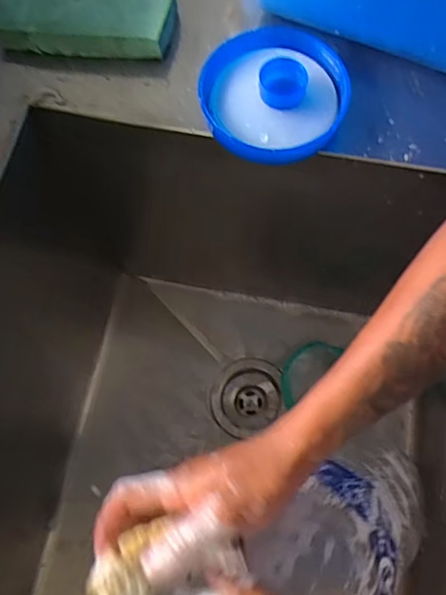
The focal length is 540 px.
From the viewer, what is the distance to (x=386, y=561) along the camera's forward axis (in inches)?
17.04

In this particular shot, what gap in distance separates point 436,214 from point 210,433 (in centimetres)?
42.5

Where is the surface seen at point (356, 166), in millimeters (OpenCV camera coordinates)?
(115, -112, 457)

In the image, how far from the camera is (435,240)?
354 millimetres

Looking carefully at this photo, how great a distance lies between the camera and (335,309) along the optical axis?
2.602ft

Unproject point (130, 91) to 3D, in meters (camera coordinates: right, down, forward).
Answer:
(-0.080, -0.180, 0.475)

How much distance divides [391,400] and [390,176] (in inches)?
8.22

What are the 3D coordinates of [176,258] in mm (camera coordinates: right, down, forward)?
(-65, -57, 774)

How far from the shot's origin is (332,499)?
414 mm

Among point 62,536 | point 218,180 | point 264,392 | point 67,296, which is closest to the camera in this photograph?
point 218,180

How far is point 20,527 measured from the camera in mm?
770

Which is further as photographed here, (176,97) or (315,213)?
(315,213)

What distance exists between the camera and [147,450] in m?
0.746

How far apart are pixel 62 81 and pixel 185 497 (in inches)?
14.13

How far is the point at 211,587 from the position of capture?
0.356m

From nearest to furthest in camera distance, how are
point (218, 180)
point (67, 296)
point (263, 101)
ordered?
point (263, 101) < point (218, 180) < point (67, 296)

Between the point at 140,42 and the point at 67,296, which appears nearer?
the point at 140,42

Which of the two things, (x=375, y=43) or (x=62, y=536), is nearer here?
(x=375, y=43)

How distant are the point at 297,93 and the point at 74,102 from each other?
191 millimetres

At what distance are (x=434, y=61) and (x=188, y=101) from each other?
0.696 feet

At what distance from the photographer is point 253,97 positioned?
45.2 cm

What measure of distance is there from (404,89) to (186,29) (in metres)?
0.208

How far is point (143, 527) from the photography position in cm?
34.7
